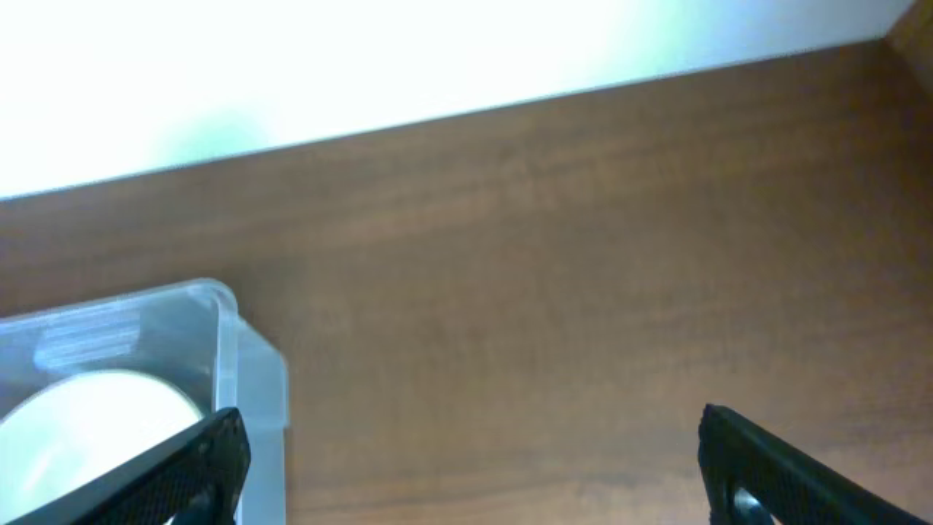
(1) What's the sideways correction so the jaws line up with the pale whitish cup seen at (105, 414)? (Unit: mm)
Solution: Best guess: 302 millimetres left.
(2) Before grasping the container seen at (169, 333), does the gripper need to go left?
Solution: yep
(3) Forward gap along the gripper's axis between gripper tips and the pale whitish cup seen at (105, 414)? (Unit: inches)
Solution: Around 9.1 inches forward.
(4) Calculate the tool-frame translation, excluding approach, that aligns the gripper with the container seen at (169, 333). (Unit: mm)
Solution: Shift 240 millimetres left and 141 millimetres down.
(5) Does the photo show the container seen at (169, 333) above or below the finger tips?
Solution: In the photo, the container seen at (169, 333) is above the finger tips.
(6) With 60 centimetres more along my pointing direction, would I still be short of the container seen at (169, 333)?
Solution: nope
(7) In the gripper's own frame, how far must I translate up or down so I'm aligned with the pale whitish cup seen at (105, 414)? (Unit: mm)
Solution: You'd move 210 millimetres down.
